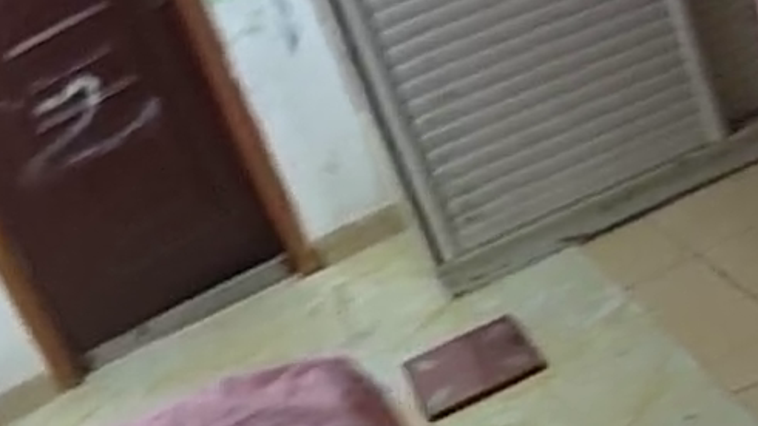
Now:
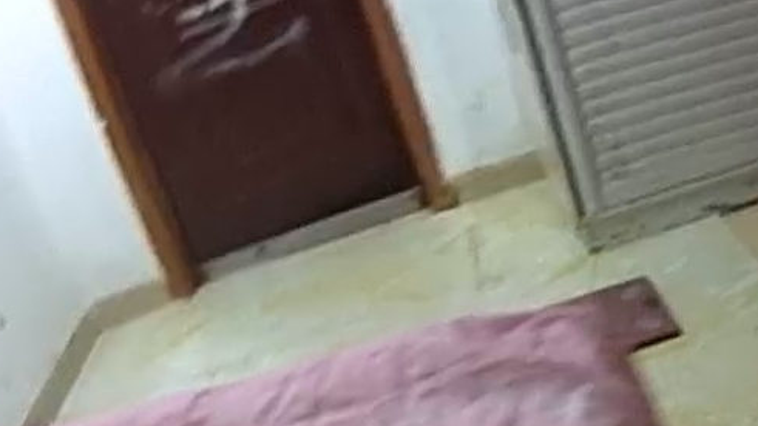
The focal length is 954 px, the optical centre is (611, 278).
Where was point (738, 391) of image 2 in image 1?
[604, 415]
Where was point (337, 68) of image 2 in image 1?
[192, 145]
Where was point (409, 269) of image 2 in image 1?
[283, 335]
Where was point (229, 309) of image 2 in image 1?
[116, 394]
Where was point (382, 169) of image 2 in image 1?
[247, 239]
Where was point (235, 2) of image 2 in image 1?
[88, 89]
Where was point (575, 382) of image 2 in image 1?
[318, 423]
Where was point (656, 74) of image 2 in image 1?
[497, 115]
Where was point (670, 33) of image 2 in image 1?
[506, 73]
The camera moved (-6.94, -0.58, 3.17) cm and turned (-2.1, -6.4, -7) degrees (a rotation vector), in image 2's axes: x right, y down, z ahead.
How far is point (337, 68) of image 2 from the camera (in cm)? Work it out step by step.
Same point in image 1: (192, 145)
Lens distortion: too large to triangulate
Estimated depth ≈ 258.4 cm
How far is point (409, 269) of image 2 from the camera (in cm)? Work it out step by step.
Same point in image 1: (283, 335)
Lens distortion: too large to triangulate
Estimated depth ≈ 240.4 cm
